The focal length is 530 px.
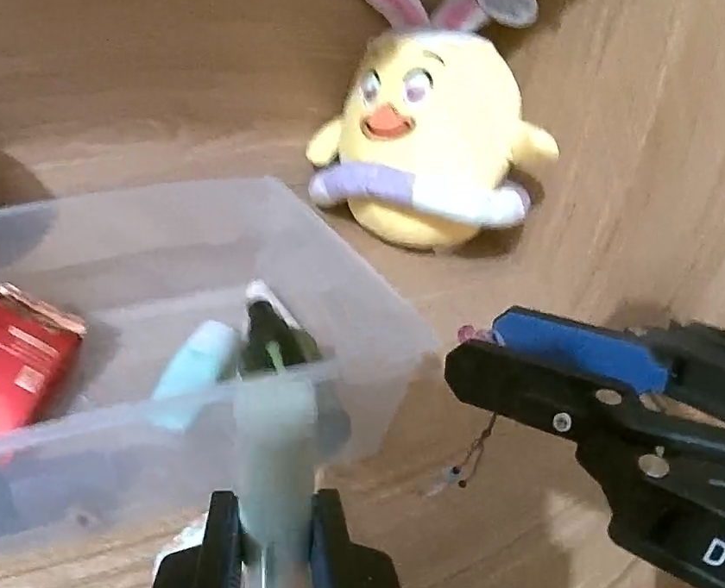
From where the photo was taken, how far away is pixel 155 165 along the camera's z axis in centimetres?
40.0

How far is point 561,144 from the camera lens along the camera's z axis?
1.329ft

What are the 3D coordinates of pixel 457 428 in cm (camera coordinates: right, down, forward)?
(5.3, 7.1, 28.0)

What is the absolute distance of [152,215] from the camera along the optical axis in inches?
10.89

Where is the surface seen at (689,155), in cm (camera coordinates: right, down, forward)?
(23.2, -10.4, 31.4)

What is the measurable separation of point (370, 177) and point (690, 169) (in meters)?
0.23

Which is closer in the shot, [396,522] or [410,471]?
[396,522]

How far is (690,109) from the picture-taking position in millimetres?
305

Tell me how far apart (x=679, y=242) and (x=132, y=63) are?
1.360 ft

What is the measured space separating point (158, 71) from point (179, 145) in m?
0.07

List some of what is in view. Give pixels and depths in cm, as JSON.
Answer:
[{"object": "pale green tube", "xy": [273, 471], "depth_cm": 9.8}]

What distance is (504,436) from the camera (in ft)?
0.93

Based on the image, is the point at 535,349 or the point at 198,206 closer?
the point at 535,349

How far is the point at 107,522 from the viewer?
0.17 meters

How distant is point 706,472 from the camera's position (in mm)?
87

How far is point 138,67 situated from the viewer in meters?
0.35

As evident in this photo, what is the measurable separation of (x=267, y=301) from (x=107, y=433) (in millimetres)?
149

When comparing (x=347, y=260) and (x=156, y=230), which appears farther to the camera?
(x=156, y=230)
